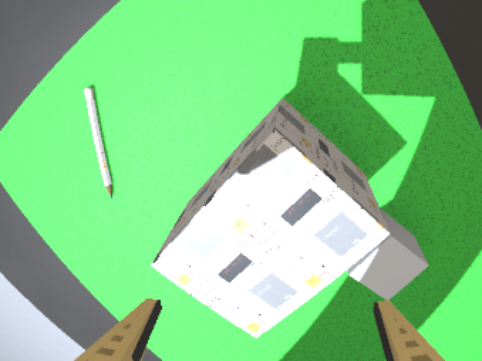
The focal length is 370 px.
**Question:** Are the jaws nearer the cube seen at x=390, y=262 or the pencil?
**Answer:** cube

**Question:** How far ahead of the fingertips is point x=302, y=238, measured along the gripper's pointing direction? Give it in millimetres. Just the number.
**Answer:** 73

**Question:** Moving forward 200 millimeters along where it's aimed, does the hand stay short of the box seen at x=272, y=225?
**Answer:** no

